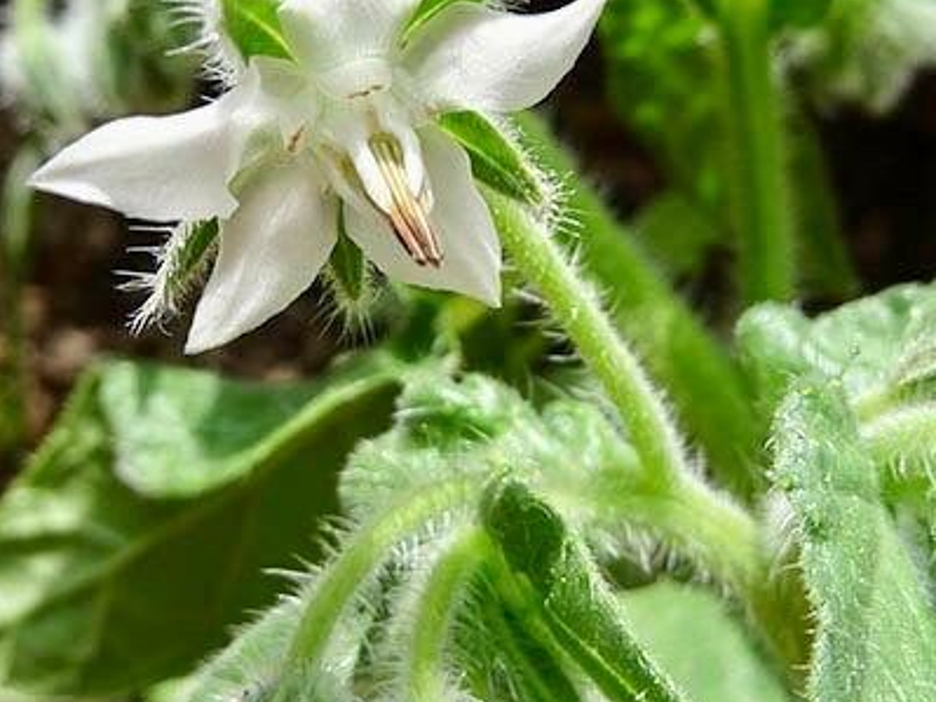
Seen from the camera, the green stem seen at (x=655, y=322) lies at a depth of 19cm.
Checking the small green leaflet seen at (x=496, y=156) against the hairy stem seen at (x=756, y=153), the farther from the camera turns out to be the hairy stem.
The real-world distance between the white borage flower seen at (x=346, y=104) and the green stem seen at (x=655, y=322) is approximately 5cm.
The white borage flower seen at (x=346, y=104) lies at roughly 14cm from the camera.
